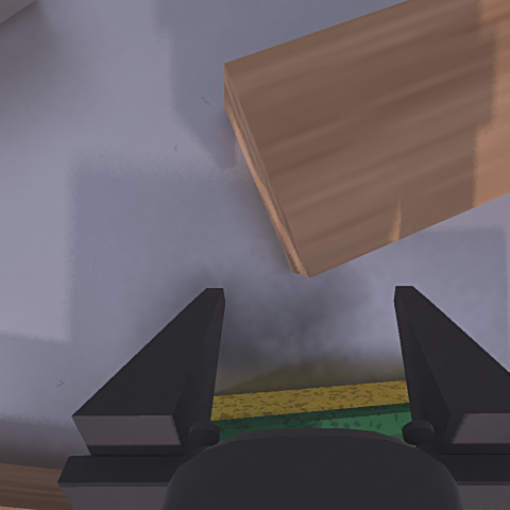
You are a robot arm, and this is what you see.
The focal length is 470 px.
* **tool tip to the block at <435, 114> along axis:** 3 cm.
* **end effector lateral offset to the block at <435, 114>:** 3 cm to the right.
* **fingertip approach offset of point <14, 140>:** 4 cm.
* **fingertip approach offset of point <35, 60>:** 5 cm.
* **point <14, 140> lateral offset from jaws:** 9 cm to the left.
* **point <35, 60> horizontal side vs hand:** Left.
